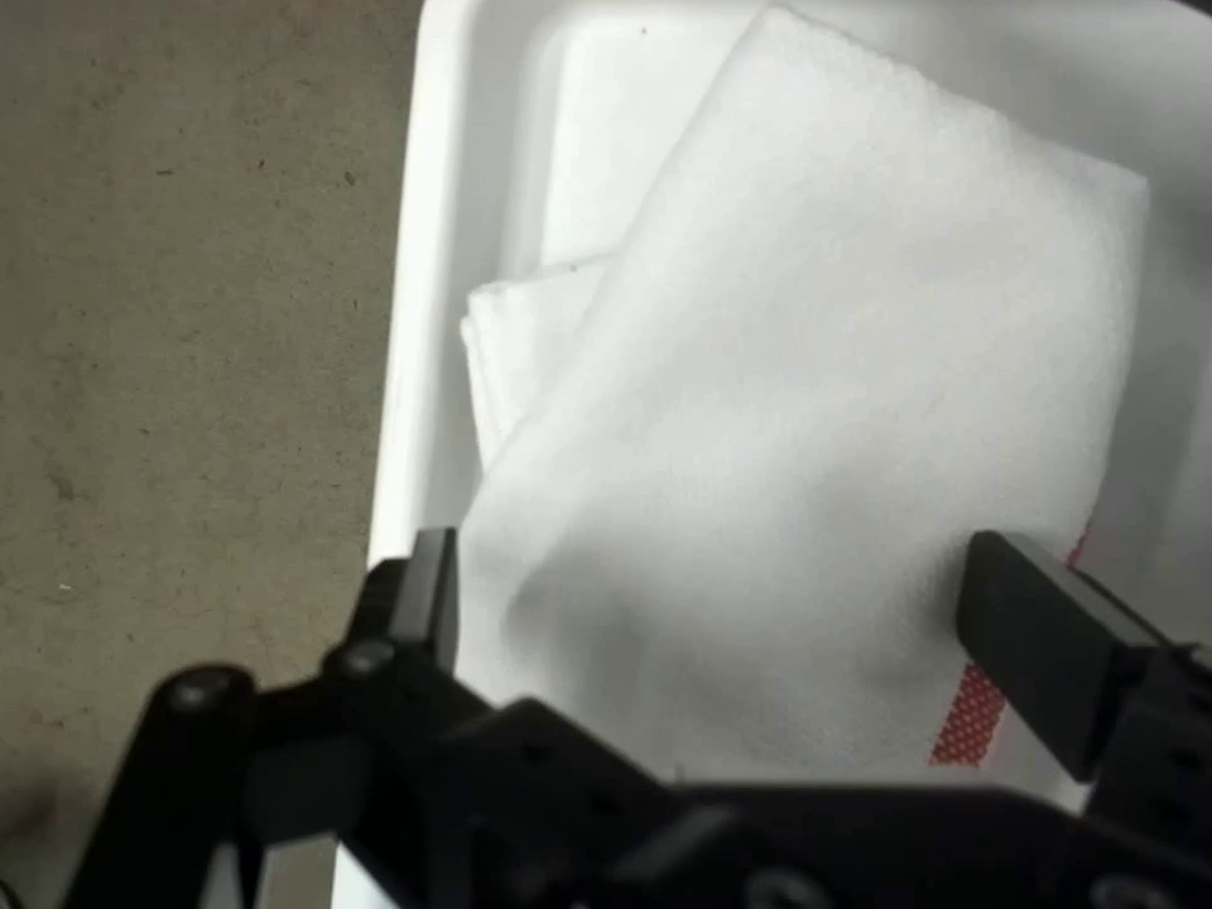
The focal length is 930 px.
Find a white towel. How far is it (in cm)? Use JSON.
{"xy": [830, 395], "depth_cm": 15.8}
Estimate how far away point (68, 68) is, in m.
1.24
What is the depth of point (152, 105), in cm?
118.8
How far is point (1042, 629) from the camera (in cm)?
13.8
